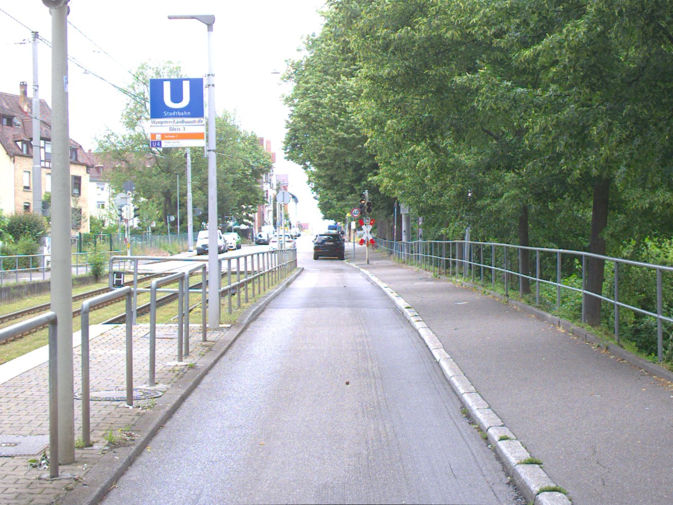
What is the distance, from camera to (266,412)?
1165 centimetres

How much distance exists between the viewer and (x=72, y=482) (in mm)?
8310

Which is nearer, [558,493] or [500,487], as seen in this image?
[558,493]

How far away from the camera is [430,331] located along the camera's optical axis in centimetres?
1911

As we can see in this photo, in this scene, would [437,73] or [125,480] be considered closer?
[125,480]

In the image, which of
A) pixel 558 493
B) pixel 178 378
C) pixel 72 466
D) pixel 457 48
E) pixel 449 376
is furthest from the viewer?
pixel 457 48

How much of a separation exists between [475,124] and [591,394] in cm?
1113

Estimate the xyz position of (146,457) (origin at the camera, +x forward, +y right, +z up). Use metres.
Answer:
(9.27, -1.22, -1.31)

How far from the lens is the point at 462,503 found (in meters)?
8.15

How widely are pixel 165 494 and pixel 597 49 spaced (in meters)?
7.02

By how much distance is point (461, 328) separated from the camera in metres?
19.1

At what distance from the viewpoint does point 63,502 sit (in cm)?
774

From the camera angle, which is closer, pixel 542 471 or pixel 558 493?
pixel 558 493

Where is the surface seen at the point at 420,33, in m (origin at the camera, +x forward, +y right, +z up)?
(21.08, 1.23, 3.18)

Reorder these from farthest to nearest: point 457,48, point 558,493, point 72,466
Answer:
point 457,48
point 72,466
point 558,493

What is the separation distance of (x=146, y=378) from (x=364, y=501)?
555 centimetres

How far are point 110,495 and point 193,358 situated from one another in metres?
6.42

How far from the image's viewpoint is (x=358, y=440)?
33.7 ft

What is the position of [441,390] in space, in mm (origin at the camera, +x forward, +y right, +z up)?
(13310, 973, -1269)

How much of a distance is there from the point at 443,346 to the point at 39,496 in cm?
955

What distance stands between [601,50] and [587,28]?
1.08 metres

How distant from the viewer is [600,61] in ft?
43.9

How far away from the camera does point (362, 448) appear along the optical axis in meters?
9.86
